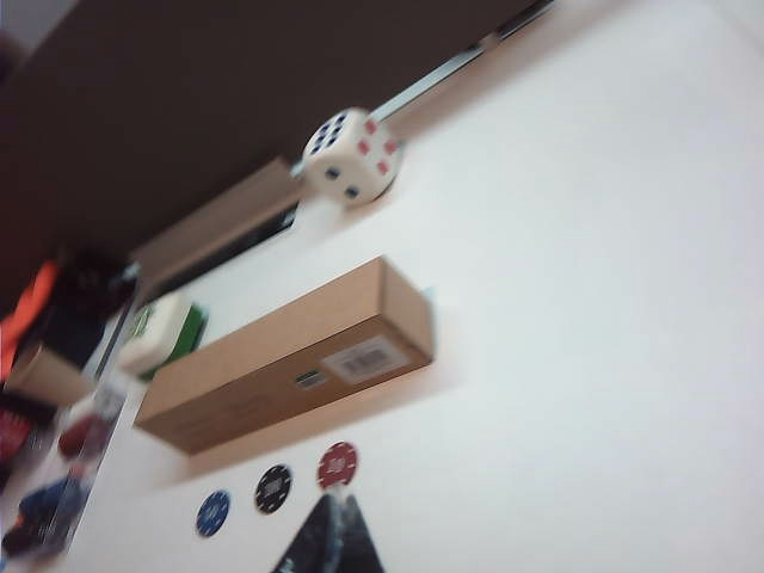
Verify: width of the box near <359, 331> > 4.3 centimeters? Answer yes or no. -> Yes.
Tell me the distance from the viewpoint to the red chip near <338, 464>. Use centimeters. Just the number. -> 40.9
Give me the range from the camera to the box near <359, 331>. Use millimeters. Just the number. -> 391
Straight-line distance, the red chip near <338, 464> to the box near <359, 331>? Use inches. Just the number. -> 4.1
